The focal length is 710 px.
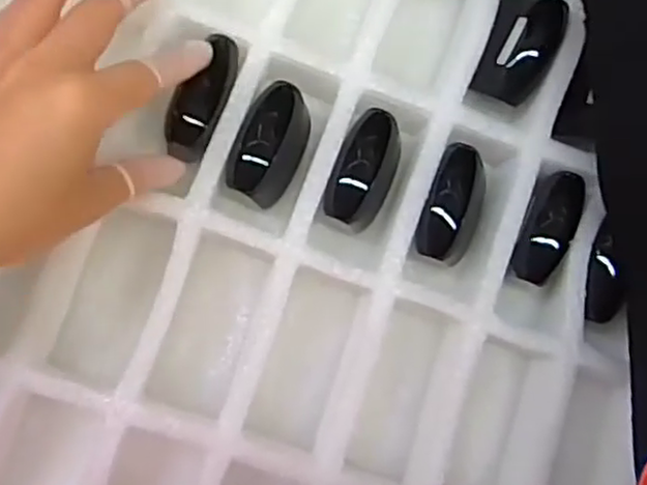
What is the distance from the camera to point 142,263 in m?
0.366

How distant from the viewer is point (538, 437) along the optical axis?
13.78 inches

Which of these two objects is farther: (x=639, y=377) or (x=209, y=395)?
(x=209, y=395)

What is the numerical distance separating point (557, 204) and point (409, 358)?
11.2 cm

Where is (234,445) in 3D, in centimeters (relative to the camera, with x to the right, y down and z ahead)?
(-4.0, 9.1, 32.5)

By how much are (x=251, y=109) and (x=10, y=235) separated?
129mm

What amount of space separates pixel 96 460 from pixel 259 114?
17.7cm

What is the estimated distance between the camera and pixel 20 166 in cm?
26.2

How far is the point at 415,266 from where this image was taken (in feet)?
1.275

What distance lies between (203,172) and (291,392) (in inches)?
4.85

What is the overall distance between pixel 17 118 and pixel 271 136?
0.124 metres

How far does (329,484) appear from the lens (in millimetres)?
328

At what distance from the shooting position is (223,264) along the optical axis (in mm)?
374

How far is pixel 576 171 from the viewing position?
0.355 metres

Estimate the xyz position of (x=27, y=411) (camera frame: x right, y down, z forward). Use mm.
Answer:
(-146, 83, 353)

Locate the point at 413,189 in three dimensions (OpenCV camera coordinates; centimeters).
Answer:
(4.4, -2.7, 34.7)

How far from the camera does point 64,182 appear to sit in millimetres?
275

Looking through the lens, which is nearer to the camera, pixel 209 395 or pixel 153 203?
pixel 153 203

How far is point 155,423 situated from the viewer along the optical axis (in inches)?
12.63

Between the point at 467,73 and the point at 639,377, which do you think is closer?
the point at 639,377

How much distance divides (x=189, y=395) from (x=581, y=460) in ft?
0.687
